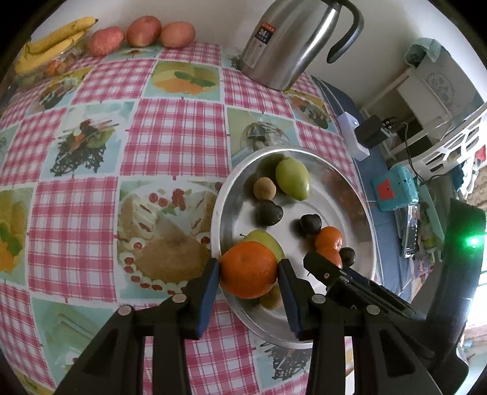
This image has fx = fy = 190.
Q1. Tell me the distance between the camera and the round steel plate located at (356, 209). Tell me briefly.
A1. Maybe 23.7 centimeters.

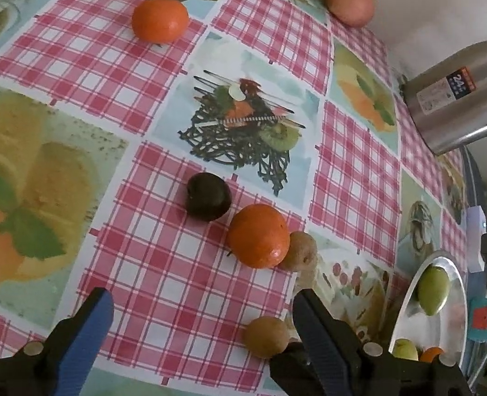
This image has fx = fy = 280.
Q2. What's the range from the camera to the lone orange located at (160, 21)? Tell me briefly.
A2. 14.9 centimeters, roughly.

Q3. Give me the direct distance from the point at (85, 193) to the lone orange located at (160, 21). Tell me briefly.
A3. About 11.7 centimeters.

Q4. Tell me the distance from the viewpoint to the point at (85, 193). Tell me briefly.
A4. About 13.0 centimeters.

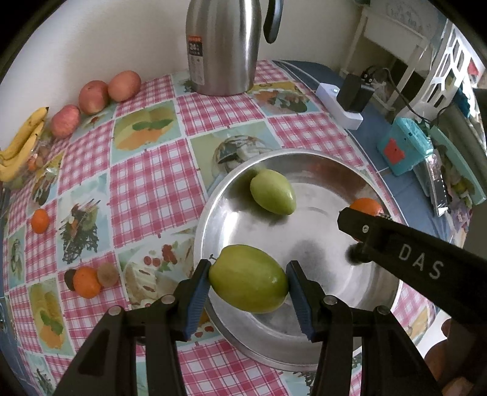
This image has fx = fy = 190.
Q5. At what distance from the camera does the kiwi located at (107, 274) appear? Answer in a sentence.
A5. I'd say 14.1 centimeters.

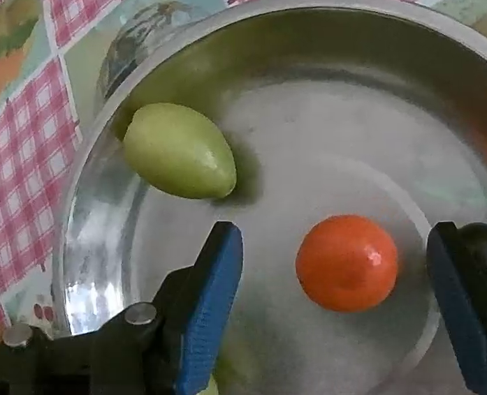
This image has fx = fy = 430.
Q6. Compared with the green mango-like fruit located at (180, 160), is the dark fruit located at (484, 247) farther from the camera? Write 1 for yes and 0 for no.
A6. 0

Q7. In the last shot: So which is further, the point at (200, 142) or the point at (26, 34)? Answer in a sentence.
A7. The point at (26, 34) is more distant.

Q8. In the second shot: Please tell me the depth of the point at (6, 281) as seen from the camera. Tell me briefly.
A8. Depth: 9.8 centimeters.

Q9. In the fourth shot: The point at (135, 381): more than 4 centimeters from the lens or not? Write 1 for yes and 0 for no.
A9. 1

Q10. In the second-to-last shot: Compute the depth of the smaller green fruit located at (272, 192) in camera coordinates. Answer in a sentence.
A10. The depth is 17.4 centimeters.

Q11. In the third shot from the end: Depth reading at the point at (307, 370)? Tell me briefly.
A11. 12.9 centimeters.

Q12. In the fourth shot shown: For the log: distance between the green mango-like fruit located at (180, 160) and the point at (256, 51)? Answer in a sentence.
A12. The distance is about 5.6 centimeters.

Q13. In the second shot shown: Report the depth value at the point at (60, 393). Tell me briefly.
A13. 4.5 centimeters from the camera.

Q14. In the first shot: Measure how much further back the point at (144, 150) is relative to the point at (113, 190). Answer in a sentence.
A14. That's about 2.3 centimeters.

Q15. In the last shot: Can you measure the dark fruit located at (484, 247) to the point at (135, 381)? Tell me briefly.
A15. Close to 11.5 centimeters.

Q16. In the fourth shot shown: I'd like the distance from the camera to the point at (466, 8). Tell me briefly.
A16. Close to 15.4 centimeters.

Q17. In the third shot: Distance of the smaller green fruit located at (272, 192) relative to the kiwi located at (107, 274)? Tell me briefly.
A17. approx 18.4 centimeters

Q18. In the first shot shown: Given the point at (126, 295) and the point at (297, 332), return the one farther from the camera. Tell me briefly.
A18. the point at (126, 295)

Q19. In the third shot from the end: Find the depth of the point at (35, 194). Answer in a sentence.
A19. It's about 11.6 centimeters away.

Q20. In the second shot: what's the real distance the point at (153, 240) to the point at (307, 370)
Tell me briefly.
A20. Just about 10.9 centimeters.

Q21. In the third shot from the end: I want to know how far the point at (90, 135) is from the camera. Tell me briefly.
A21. Close to 13.7 centimeters.

